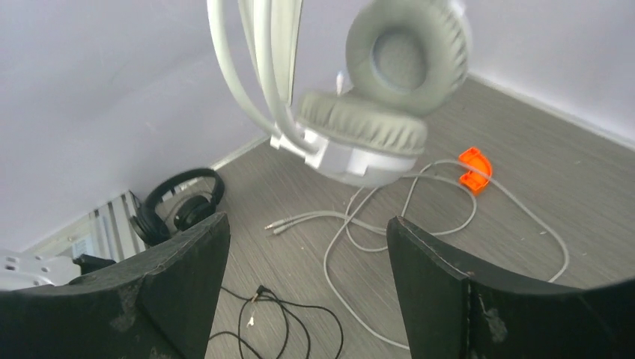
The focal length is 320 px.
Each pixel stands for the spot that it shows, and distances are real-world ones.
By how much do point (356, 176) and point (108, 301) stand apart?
6.72 inches

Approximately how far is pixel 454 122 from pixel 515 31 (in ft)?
0.603

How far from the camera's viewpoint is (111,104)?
22.35 inches

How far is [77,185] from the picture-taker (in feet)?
2.034

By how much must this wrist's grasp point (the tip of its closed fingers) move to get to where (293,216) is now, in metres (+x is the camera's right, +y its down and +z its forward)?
(-0.031, 0.038, 0.396)

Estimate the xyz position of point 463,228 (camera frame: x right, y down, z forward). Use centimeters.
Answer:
(21.5, 6.5, 46.4)

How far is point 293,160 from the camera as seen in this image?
629 millimetres

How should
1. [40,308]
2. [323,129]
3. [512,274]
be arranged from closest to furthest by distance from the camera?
[40,308] → [512,274] → [323,129]

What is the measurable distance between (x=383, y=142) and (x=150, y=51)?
0.513 m

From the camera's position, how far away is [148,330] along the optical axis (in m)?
0.078

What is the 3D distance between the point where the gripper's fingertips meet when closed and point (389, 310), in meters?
0.322

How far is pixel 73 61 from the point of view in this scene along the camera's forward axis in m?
0.503

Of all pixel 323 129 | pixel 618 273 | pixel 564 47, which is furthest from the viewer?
pixel 564 47

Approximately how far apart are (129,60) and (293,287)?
1.519ft

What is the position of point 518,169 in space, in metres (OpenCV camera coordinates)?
(0.322, -0.022, 0.505)

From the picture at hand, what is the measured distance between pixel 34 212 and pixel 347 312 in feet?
1.996

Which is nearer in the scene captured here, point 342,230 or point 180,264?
point 180,264

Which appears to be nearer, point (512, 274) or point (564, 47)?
point (512, 274)

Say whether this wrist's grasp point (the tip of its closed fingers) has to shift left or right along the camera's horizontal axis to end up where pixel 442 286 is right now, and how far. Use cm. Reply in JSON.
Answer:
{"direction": "right", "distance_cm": 3.8}

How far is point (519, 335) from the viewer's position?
5.7 cm

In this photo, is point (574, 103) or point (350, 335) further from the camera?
point (574, 103)

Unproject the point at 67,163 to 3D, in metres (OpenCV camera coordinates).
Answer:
(-0.450, -0.037, 0.585)

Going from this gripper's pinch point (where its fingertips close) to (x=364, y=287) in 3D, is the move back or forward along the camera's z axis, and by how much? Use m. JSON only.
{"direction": "forward", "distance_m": 0.294}

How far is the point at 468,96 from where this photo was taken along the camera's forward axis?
63.2 centimetres

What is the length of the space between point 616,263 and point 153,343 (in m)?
0.517

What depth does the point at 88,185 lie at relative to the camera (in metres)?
0.631

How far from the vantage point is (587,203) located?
445 mm
